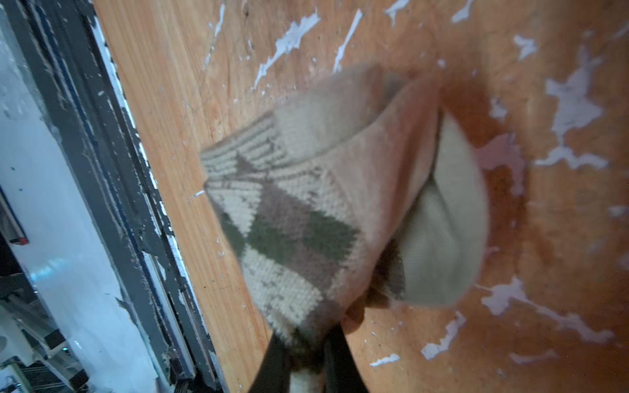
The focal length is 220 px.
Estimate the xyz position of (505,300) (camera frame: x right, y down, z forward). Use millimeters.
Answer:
(77, 40, 85)

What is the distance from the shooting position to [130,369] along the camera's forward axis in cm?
32.3

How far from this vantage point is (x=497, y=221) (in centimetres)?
7.9

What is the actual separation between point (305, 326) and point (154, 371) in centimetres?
33.2

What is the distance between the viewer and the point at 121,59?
0.14 m

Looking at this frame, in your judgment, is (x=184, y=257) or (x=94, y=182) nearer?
(x=184, y=257)

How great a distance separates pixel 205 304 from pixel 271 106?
158 millimetres

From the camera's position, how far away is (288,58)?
9.3 centimetres

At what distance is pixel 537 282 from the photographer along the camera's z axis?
79 mm

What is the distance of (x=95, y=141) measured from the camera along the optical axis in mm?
180

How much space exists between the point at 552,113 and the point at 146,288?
0.978 feet

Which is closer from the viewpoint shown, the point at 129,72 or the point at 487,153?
the point at 487,153

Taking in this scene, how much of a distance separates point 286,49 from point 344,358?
0.351 feet

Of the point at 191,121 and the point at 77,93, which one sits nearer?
the point at 191,121

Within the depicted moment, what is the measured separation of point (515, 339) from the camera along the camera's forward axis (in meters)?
0.09

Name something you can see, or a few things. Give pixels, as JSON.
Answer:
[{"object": "sock", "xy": [306, 210]}]

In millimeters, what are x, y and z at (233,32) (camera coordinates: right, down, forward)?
(-34, -67, 100)

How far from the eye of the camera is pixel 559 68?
0.06 metres
